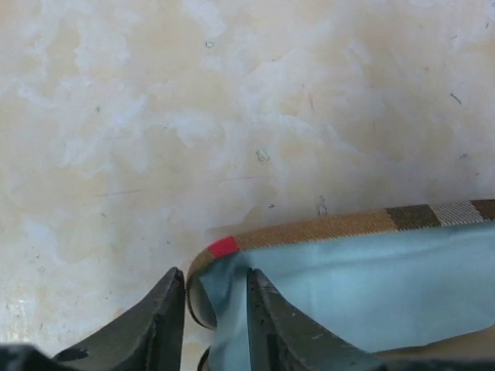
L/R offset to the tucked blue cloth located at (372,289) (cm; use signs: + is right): 6.4
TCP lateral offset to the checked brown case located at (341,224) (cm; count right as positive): 4.3
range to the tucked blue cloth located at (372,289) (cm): 16.2
